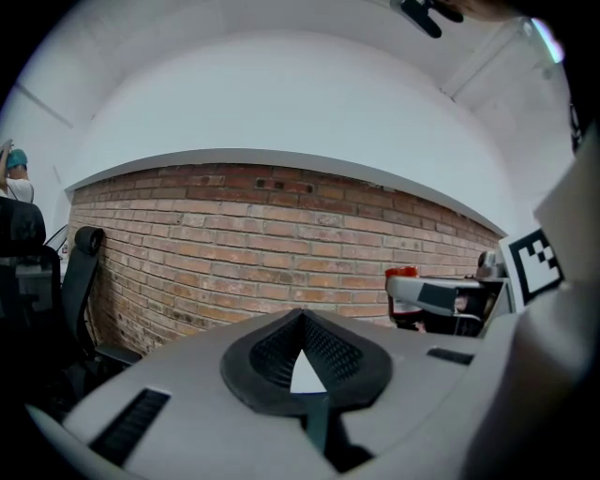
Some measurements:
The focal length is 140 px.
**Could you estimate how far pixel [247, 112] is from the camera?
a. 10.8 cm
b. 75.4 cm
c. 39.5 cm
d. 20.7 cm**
c

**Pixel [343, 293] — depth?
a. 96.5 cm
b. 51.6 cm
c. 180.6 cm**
b

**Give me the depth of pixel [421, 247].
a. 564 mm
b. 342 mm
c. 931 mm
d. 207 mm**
a

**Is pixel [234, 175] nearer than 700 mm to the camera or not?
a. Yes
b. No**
a

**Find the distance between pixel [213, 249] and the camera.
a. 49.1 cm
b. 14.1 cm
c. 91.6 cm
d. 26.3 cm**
a

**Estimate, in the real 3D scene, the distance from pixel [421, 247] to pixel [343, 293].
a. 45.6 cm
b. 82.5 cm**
a

